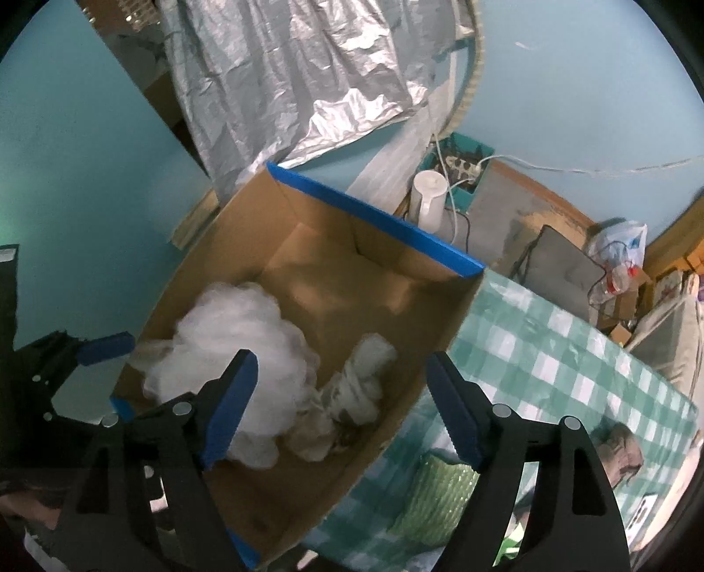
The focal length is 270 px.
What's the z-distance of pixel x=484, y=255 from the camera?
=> Roughly 99 cm.
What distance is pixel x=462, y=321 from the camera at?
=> About 16 cm.
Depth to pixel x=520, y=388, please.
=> The depth is 23 cm.
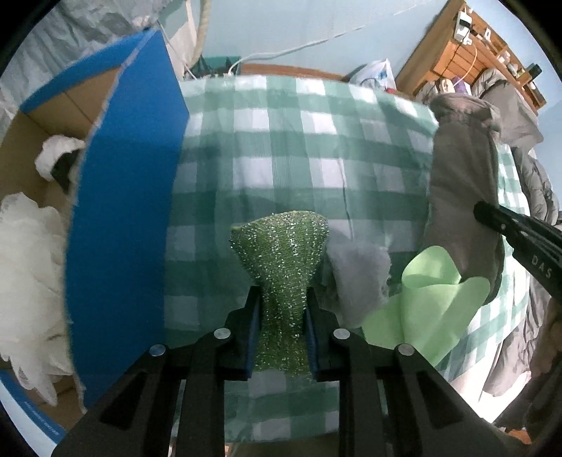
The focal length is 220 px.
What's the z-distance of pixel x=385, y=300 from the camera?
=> Roughly 13 cm.
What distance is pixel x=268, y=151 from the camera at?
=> About 18 cm.
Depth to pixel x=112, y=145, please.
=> The depth is 8 cm.
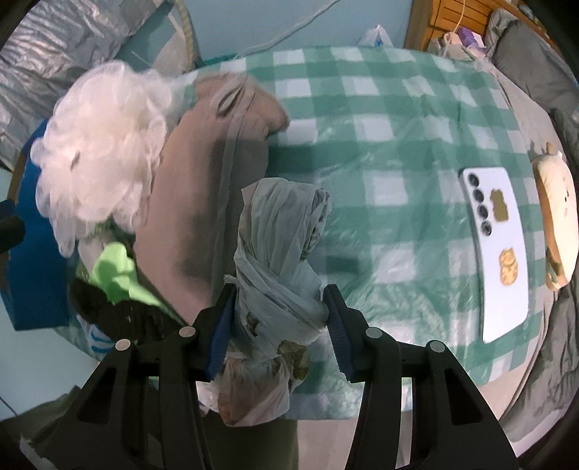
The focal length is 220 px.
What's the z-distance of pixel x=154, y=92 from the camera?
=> Roughly 12 cm.
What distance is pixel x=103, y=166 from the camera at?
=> About 10 cm.
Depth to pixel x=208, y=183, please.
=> The depth is 15 cm.
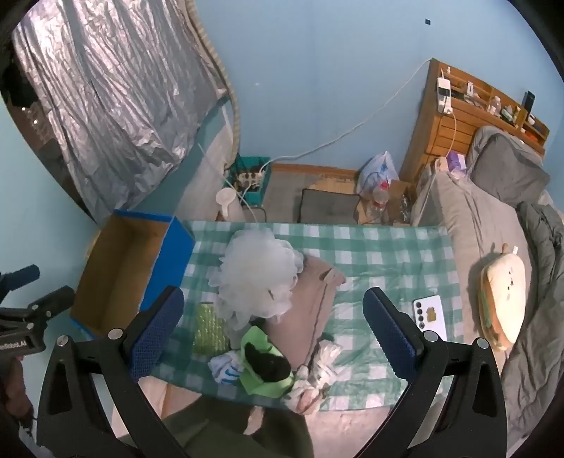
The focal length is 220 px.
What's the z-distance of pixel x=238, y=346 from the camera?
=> Roughly 34 cm.
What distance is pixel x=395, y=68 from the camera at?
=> About 76 cm.
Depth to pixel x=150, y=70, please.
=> The depth is 54 cm.
